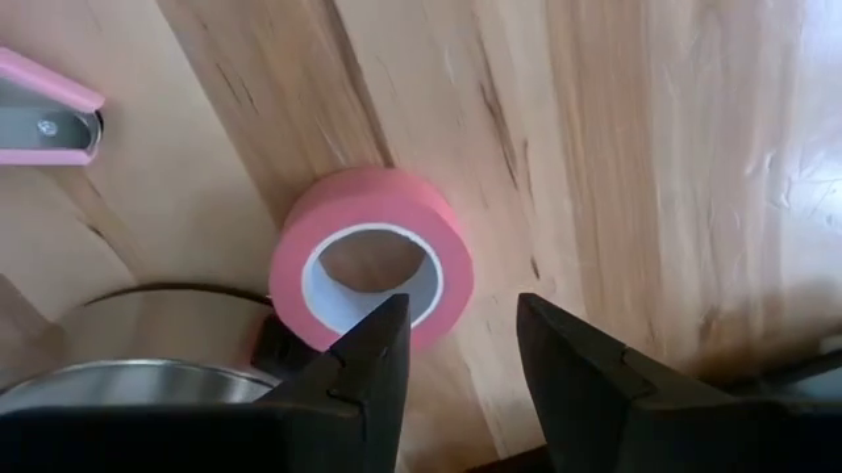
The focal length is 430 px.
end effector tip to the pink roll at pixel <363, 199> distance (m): 0.043
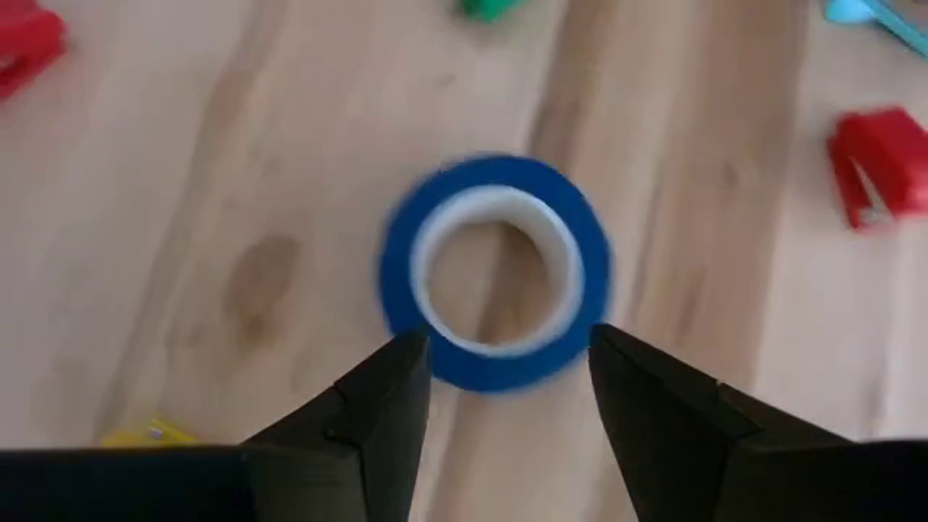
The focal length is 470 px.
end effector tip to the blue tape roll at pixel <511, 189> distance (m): 0.047
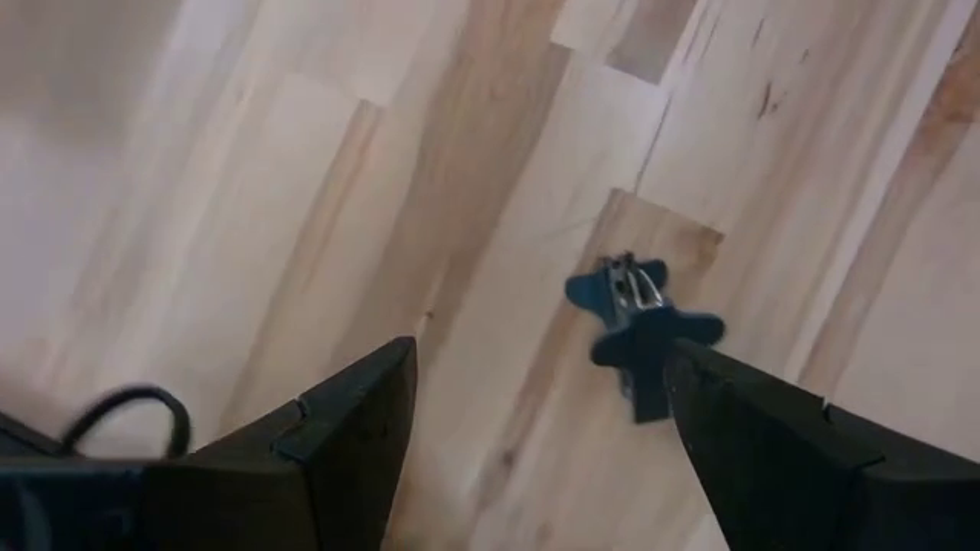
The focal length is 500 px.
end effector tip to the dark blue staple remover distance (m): 0.074
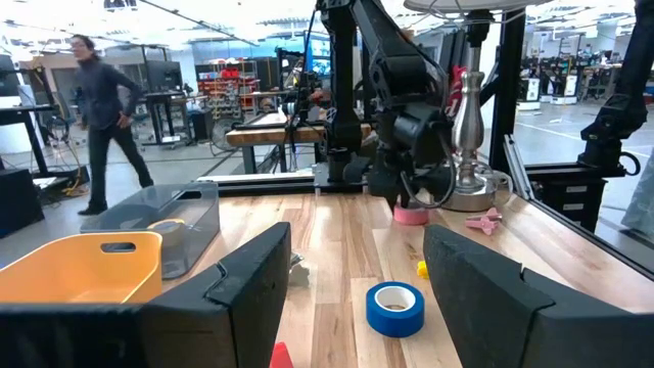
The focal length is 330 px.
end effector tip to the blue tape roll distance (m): 0.308
